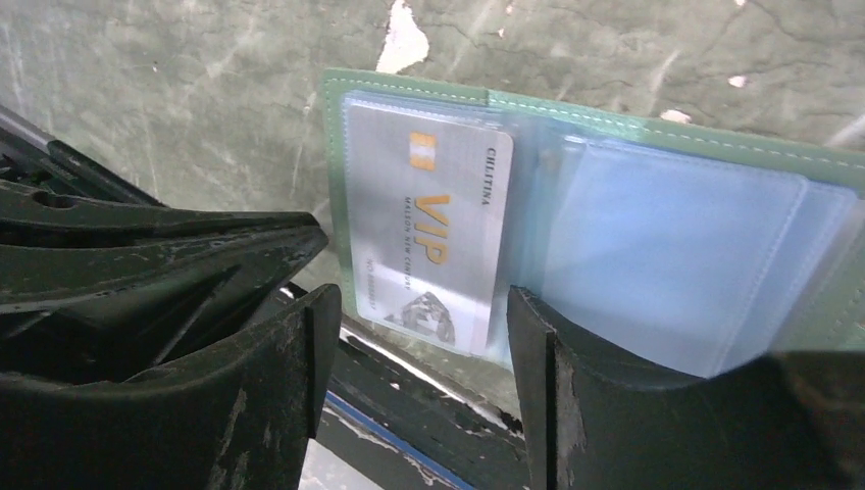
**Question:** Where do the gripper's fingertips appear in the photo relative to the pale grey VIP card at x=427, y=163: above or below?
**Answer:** In the photo, the gripper's fingertips are below the pale grey VIP card at x=427, y=163.

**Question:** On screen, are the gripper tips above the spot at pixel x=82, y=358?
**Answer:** Yes.

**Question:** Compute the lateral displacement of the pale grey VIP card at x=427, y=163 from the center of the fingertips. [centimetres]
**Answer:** Roughly 0.2 cm to the right.

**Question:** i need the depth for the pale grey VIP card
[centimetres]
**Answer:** Around 13.6 cm.

